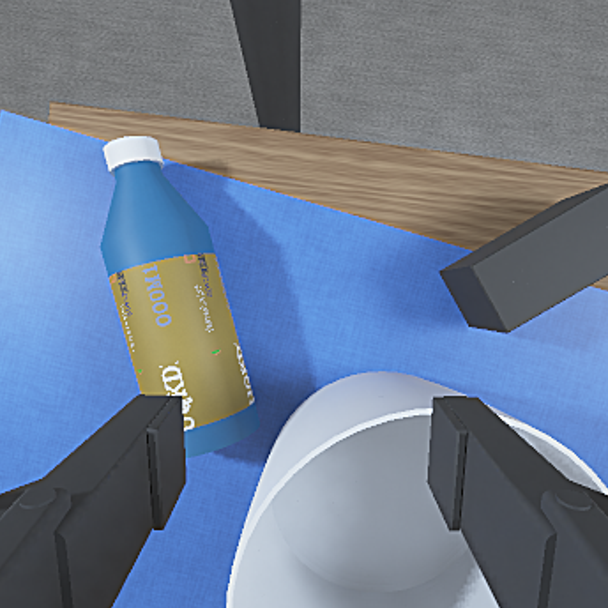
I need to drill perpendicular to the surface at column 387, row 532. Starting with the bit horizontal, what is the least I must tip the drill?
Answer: 90°.
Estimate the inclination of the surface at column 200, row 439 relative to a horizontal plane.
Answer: 5°.
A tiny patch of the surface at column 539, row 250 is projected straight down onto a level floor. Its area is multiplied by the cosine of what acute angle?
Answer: 0°.
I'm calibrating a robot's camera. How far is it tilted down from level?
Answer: 89°.
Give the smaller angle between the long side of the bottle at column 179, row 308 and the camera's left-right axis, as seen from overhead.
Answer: 76°.
